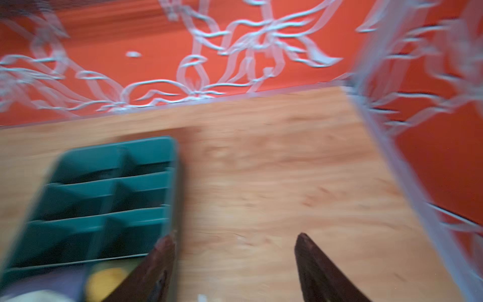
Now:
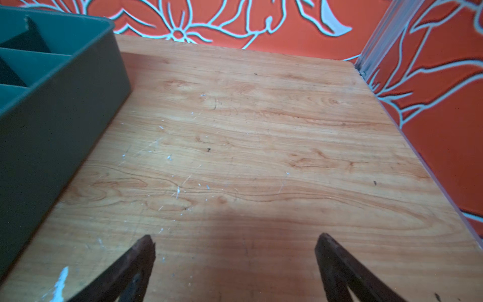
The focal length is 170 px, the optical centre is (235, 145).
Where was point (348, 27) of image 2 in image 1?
[336, 57]
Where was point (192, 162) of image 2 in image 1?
[243, 217]
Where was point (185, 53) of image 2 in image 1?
[210, 116]
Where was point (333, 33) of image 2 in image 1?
[324, 64]
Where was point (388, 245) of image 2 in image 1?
[370, 250]
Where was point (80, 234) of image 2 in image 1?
[199, 276]
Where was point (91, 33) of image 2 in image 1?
[157, 144]
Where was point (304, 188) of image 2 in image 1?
[316, 221]
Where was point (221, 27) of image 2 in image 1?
[229, 82]
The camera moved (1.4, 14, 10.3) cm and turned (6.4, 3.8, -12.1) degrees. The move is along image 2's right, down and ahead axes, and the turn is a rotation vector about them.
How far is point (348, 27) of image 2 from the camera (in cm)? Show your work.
Match in image 1: (336, 57)
Lens distortion: small, but non-square pixels can throw off triangulation
Depth ~ 37.3 cm
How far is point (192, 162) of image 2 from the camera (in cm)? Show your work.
Match in image 1: (243, 217)
Lens distortion: small, but non-square pixels can throw off triangulation
Depth ~ 19.8 cm
